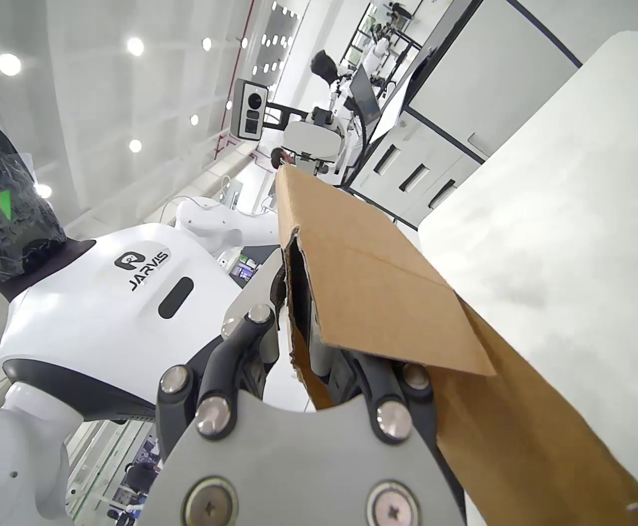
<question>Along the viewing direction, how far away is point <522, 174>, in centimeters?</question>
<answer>46.0 centimeters.</answer>
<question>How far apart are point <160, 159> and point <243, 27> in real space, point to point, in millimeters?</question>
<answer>3490 millimeters.</answer>
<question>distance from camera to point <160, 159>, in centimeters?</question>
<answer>486.3 centimeters.</answer>
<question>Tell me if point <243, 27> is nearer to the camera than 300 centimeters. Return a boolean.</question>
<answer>False</answer>
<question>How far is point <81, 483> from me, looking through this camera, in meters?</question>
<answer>3.516 meters.</answer>
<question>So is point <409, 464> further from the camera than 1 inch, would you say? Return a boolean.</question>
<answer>True</answer>
